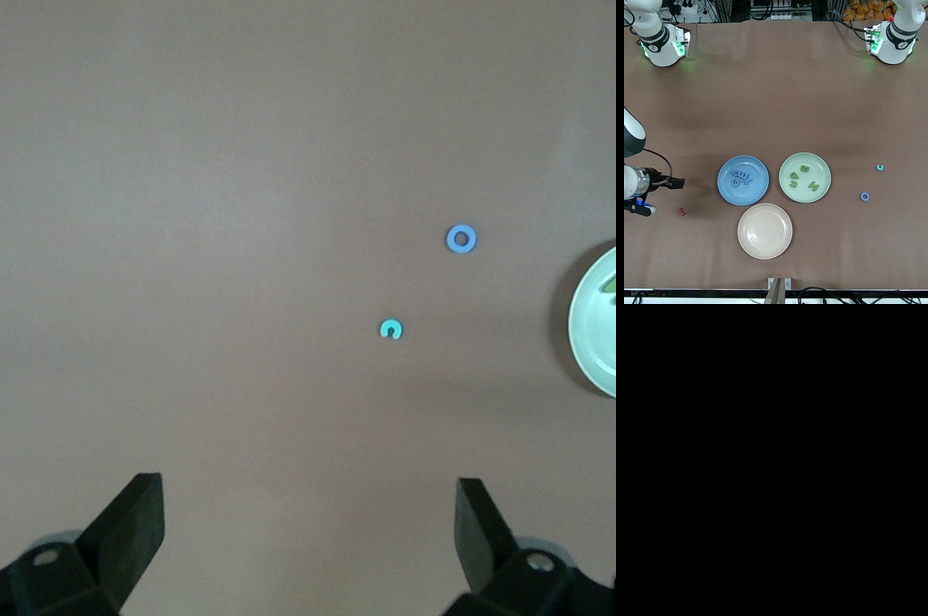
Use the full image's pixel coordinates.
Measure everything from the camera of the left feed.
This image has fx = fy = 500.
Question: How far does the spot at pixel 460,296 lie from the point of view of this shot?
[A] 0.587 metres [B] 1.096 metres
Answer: [A]

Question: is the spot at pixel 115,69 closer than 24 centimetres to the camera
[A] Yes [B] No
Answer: [B]

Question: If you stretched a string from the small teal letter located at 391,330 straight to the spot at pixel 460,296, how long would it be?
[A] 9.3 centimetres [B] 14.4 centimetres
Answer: [A]

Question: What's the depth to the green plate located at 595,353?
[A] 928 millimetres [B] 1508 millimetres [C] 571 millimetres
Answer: [C]

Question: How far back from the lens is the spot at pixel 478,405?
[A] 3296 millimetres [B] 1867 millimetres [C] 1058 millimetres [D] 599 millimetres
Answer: [D]

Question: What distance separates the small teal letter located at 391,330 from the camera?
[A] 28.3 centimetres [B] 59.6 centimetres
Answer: [B]

